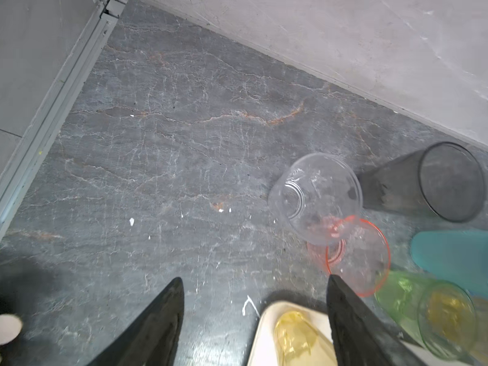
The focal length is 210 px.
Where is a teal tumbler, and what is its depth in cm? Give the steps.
Location: (487, 261)
Edges: (470, 291), (482, 231)
Size in pixels = √((482 - 470)² + (291 - 231)²) = 61 px
True size ≈ 7.5 cm
Distance from the camera = focal length × true size / size in pixels = 210 × 7.5 / 61 = 25.8 cm
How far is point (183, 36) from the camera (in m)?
0.352
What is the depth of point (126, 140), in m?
0.316
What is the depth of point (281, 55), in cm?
37.0
